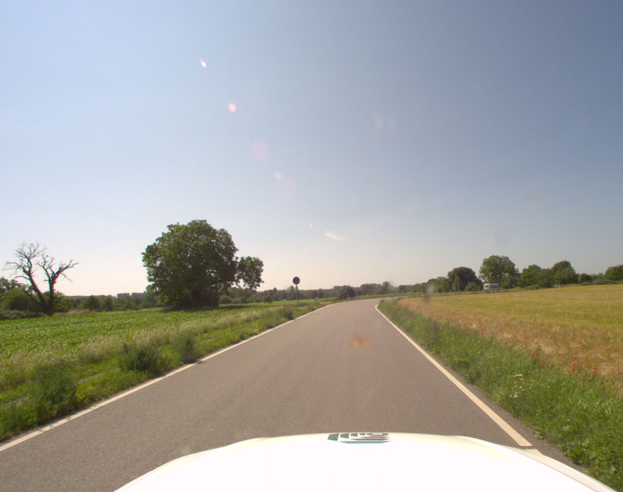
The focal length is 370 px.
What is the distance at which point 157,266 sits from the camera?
200 ft

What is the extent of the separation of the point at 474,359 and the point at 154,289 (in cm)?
6169

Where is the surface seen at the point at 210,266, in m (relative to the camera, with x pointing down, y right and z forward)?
(3.59, -16.07, 62.64)

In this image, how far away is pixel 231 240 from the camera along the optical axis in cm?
6490

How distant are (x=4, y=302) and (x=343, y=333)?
79.8 meters

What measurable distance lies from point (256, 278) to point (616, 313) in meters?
55.8

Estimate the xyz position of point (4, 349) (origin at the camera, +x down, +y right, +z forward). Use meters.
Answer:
(5.72, -16.74, 21.99)

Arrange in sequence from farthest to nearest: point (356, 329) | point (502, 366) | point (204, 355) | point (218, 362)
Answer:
point (356, 329), point (204, 355), point (218, 362), point (502, 366)

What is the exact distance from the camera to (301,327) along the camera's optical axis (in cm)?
1682

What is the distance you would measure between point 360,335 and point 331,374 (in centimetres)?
669

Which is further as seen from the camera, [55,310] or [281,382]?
[55,310]

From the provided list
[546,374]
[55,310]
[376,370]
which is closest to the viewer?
[546,374]

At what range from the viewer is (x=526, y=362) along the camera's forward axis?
18.2 ft

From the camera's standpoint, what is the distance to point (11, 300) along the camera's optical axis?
6539 cm

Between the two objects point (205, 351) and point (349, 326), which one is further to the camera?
point (349, 326)

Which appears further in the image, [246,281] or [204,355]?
[246,281]

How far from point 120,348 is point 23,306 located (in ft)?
213

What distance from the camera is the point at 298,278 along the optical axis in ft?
95.7

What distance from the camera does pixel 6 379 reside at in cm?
969

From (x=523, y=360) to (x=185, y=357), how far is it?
23.9 feet

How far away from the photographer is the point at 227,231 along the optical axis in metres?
68.0

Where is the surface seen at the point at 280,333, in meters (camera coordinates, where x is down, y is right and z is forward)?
(3.39, -1.16, 14.48)

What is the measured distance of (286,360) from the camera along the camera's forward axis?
8399 mm
